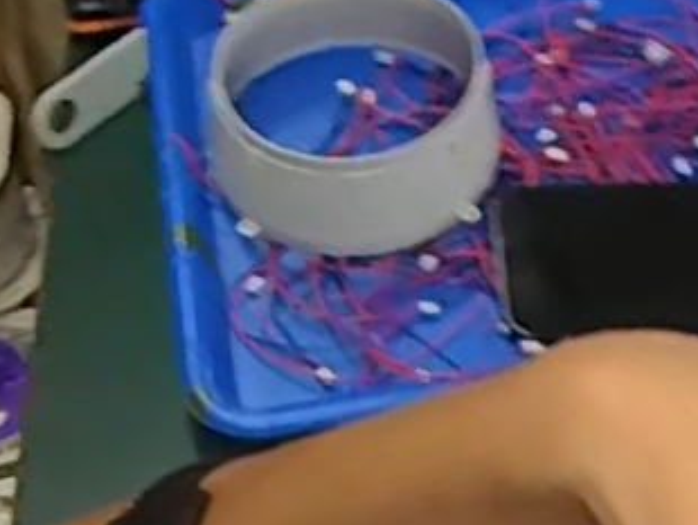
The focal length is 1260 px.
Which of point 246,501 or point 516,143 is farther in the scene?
point 516,143

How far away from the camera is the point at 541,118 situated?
57.7 cm

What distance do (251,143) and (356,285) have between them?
82 millimetres

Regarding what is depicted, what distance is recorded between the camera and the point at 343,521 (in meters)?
0.255

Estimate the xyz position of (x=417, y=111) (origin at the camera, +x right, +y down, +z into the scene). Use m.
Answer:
(0.031, -0.069, 0.573)

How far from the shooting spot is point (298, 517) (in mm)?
267

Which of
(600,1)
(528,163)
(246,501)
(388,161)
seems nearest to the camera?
(246,501)

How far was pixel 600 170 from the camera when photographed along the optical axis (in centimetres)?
55.7

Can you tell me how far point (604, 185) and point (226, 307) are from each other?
0.566 ft

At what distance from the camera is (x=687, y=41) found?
0.602 metres

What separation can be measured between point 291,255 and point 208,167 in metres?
0.052

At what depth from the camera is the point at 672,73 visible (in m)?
0.576

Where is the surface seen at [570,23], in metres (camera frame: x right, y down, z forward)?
(0.106, -0.114, 0.598)

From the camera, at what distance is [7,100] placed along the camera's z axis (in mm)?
884

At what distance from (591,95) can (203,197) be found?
0.615 feet

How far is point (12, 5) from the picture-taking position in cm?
86.1

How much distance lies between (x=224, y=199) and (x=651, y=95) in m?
0.201

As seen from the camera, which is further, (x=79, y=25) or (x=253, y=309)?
(x=79, y=25)

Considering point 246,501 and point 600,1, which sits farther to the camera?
point 600,1

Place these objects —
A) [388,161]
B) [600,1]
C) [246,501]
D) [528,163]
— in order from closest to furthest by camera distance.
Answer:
[246,501], [388,161], [528,163], [600,1]

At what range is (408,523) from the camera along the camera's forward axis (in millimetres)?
246

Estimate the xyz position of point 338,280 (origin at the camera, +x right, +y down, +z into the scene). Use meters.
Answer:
(-0.004, 0.008, 0.537)
